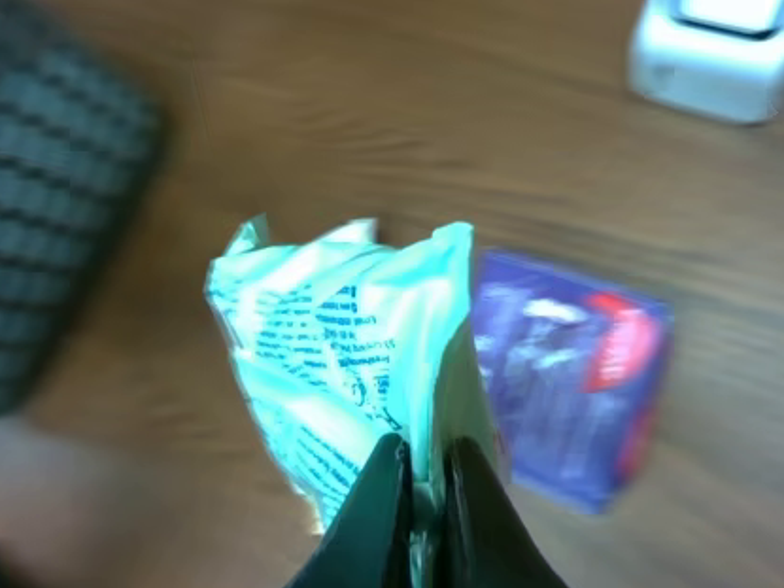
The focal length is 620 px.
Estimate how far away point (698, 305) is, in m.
0.391
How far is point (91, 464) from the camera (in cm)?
53.5
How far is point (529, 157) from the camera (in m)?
0.462
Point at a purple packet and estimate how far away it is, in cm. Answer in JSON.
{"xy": [573, 333], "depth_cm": 35.5}
